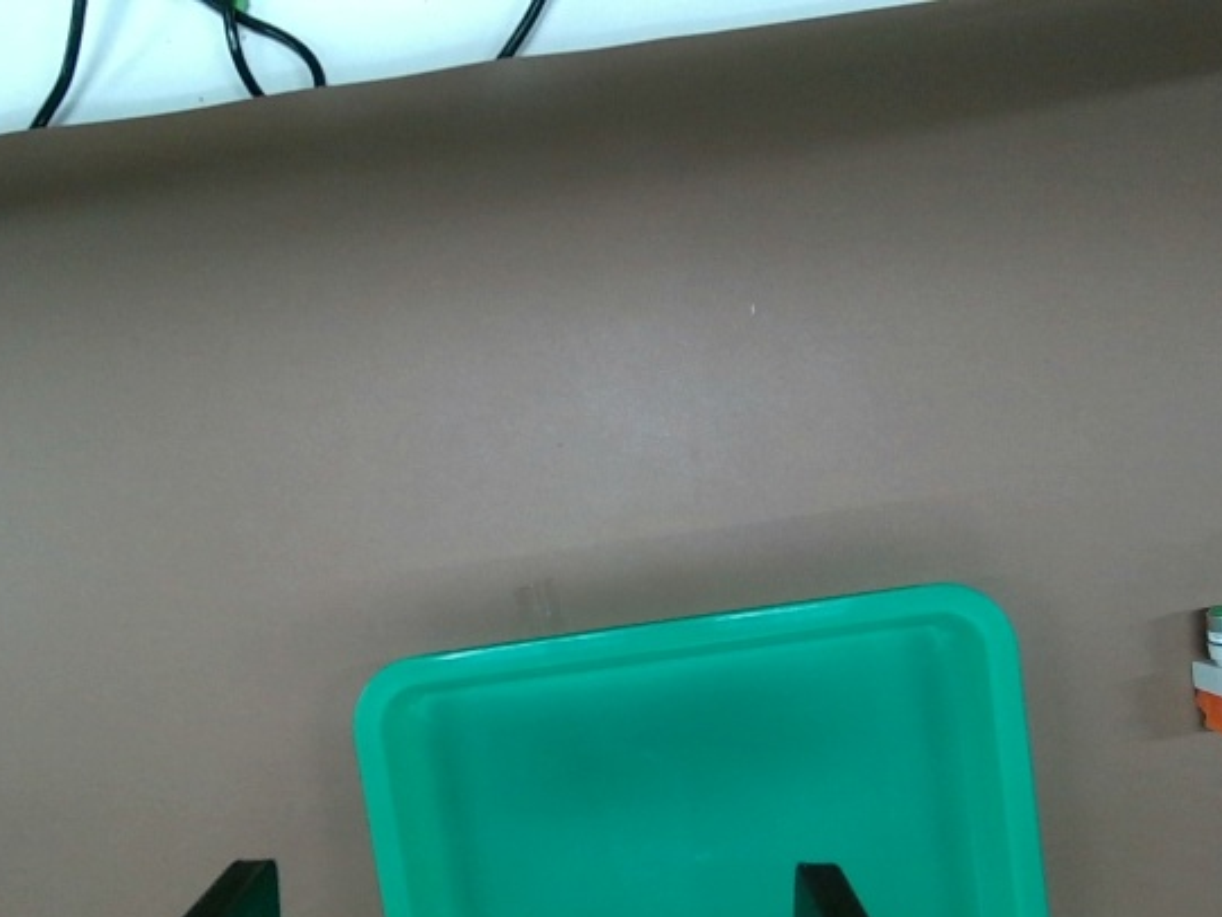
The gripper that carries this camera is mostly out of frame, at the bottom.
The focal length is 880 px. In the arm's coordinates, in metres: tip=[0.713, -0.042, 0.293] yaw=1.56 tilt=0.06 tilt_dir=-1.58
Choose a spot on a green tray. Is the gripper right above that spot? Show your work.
Green tray: pixel (595, 802)
Going straight down, the gripper lands at: (607, 619)
Offset right in the image ≈ -0.009 m
Offset up in the image ≈ -0.099 m
Image right, in the arm's axes = (cos(yaw), sin(yaw)) = (cos(1.56), sin(1.56)) = (0.011, 1.000)
Image up, in the arm's axes = (-sin(yaw), cos(yaw)) = (-1.000, 0.011)
Move = offset right · image right + offset up · image up = -0.009 · (0.011, 1.000) + (-0.099) · (-1.000, 0.011) = (0.099, -0.010) m
Goal = tip + move = (0.713, -0.042) + (0.099, -0.010) = (0.812, -0.052) m
Length of the move = √(0.099² + (-0.010)²) = 0.100 m
Lined up (within 0.02 m)? 0.100 ≥ 0.02, so no
